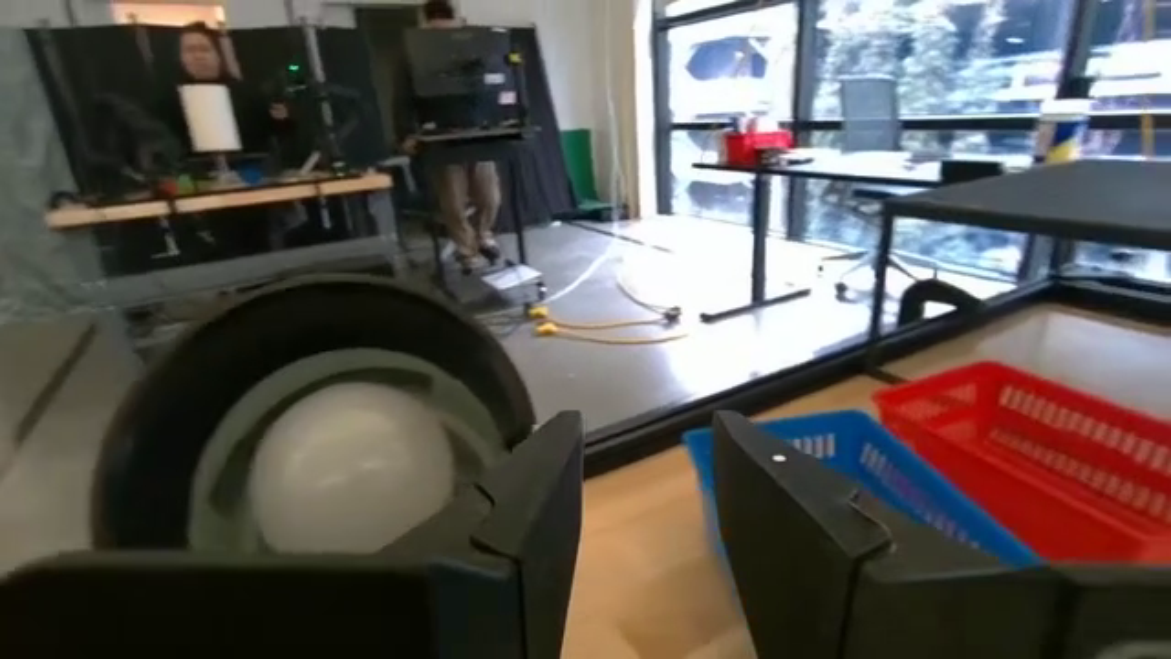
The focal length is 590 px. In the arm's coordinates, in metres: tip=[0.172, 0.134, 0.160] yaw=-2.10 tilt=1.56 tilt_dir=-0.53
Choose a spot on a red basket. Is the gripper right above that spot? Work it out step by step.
Red basket: pixel (1054, 456)
Going straight down, the gripper lands: below the picture
Error right in the picture ≈ 0.276 m
Error up in the picture ≈ 0.227 m
Picture right, in the arm's axes = (cos(yaw), sin(yaw)) = (cos(-2.10), sin(-2.10)) = (-0.505, -0.863)
Picture up, in the arm's axes = (-sin(yaw), cos(yaw)) = (0.863, -0.505)
Move = error right × picture right + error up × picture up = 0.276 × (-0.505, -0.863) + 0.227 × (0.863, -0.505) = (0.057, -0.353) m
Target = tip + move = (0.172, 0.134) + (0.057, -0.353) = (0.229, -0.219) m
Length of the move = √(0.057² + (-0.353)²) = 0.358 m
Lined up (within 0.02 m)? 0.358 ≥ 0.02, so no
